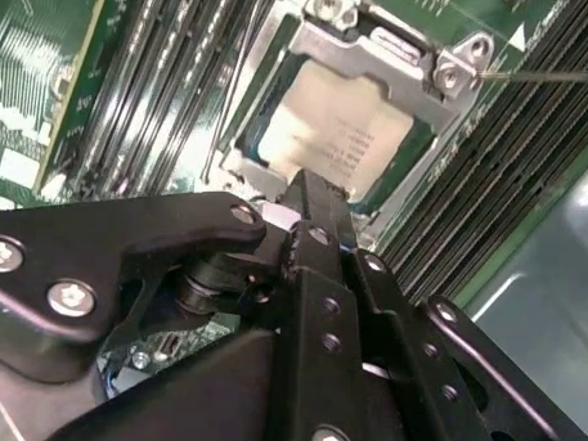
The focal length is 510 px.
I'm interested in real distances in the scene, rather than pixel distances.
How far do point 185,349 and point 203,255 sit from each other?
0.138 metres

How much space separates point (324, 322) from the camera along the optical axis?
87 millimetres

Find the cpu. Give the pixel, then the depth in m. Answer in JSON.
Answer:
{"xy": [322, 136], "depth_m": 0.177}

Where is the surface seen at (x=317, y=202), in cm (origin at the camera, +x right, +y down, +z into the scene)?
(0.7, -0.5, 14.9)

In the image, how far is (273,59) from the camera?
0.169m

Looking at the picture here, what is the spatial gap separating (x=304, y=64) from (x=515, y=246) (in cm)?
11.4

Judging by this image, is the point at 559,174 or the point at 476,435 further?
the point at 559,174

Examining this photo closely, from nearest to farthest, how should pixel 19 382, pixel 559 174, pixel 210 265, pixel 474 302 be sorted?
pixel 19 382, pixel 210 265, pixel 559 174, pixel 474 302

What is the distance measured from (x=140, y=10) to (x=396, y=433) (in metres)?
0.145

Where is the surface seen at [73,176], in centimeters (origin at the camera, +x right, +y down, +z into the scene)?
(-7.8, -1.6, 17.8)

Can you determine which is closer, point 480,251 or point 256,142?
point 256,142

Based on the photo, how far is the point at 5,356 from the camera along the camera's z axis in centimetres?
6.5

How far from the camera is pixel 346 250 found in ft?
0.441

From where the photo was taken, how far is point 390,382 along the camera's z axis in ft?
0.303

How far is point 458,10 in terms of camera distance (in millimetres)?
167

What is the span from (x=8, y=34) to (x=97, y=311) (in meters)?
0.140

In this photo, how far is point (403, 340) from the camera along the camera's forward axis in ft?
0.312

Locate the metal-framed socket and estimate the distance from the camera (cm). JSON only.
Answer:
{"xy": [384, 43], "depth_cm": 15.9}

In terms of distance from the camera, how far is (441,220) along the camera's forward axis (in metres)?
0.200
